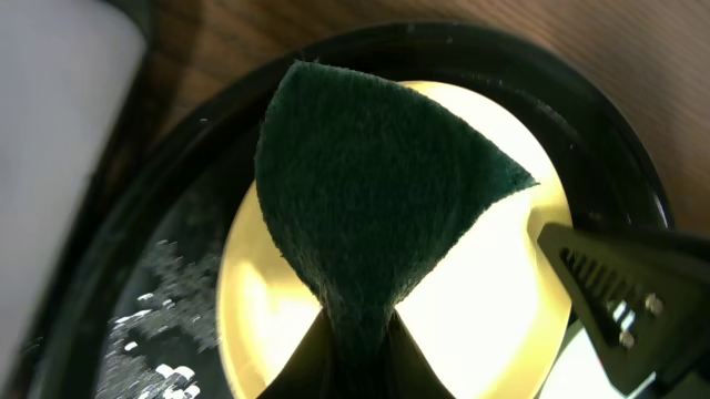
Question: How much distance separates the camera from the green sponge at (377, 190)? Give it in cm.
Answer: Roughly 7.5 cm.

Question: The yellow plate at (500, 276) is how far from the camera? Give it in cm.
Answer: Roughly 20.2 cm.

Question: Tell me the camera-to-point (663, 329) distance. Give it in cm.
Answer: Roughly 12.8 cm.

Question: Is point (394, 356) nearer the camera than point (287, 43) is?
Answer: Yes.

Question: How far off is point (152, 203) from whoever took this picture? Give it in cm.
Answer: Roughly 13.0 cm.

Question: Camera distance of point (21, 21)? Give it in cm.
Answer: Roughly 12.2 cm.

